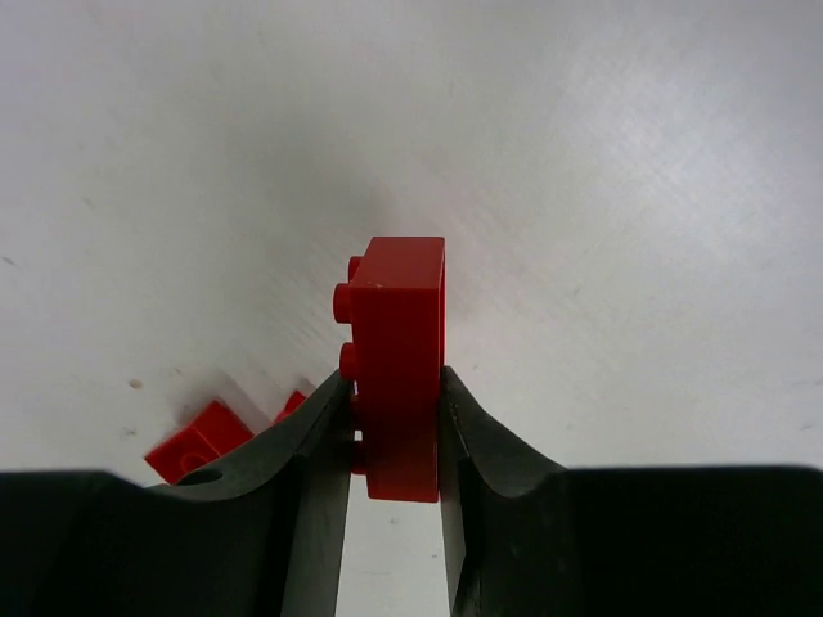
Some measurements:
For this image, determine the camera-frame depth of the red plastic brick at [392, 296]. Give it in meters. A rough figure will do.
0.11
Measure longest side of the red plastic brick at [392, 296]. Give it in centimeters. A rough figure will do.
7
